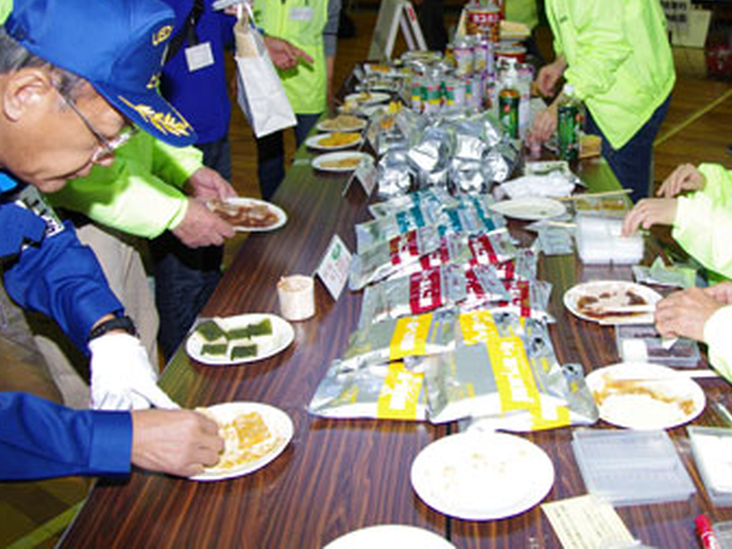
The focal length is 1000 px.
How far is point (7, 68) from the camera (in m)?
1.146
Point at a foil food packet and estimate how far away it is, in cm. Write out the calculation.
Pixel: (506, 386)
Edge pixels: (428, 377), (591, 397)
Apparent span = √((591 - 428)² + (397 - 377)²) = 164 px
True span ≈ 21.7 cm
Depth = focal length · true span / apparent span = 1000 · 21.7 / 164 = 132.3 cm
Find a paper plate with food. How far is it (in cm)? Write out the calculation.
Pixel: (482, 476)
Edge pixels: (410, 476), (552, 476)
Apparent span = 552 - 410 = 142 px
True span ≈ 17.2 cm
Depth = focal length · true span / apparent span = 1000 · 17.2 / 142 = 121.1 cm
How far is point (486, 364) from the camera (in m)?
1.354
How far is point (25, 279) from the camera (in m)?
1.504
